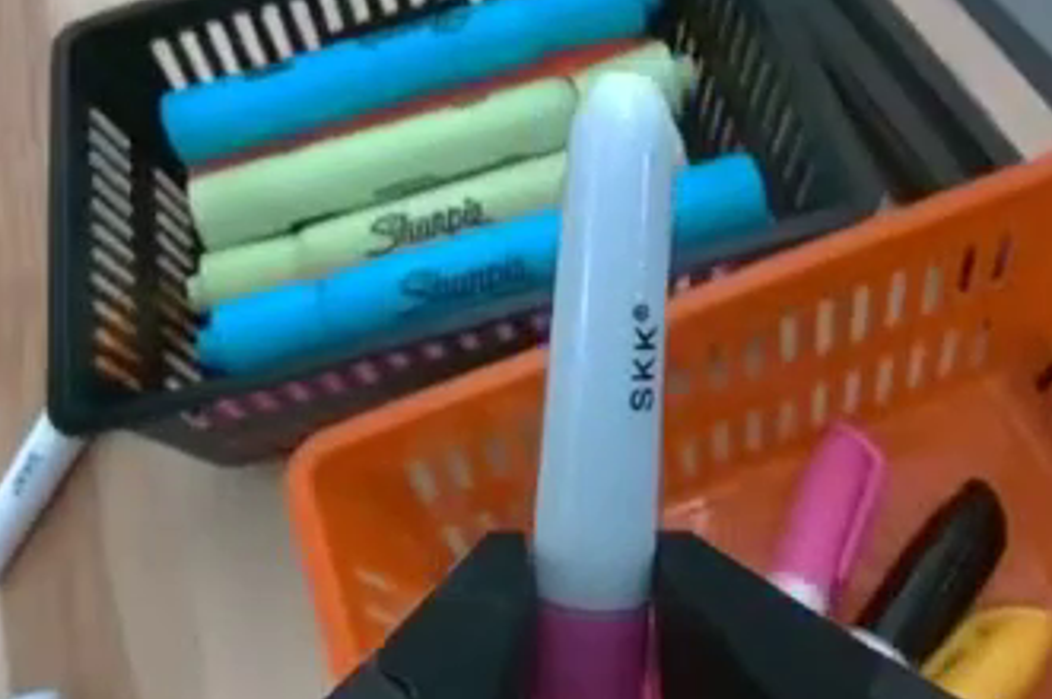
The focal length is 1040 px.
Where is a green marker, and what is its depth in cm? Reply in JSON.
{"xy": [376, 163], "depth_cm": 24.2}
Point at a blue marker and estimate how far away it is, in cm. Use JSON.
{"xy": [354, 77], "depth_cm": 24.2}
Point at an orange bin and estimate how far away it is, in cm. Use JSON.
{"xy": [1028, 322], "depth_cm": 20.0}
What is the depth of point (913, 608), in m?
0.178
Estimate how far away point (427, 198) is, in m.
0.240
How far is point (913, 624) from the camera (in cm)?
17.6
